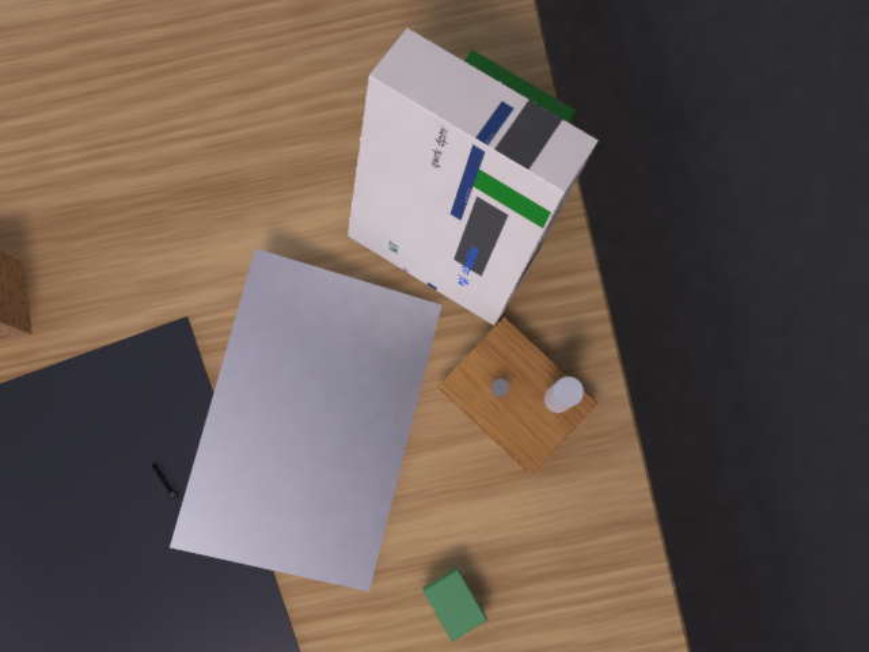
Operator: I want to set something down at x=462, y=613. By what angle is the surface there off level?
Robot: About 0 degrees
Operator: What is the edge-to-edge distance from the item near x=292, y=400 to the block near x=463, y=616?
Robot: About 0.03 m
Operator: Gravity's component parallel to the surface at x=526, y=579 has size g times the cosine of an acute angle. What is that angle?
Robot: About 90 degrees
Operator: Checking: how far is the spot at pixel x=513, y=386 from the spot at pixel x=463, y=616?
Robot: About 0.12 m
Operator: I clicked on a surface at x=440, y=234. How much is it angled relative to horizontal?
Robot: About 75 degrees
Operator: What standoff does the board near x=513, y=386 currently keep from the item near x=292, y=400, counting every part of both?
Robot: About 0.01 m
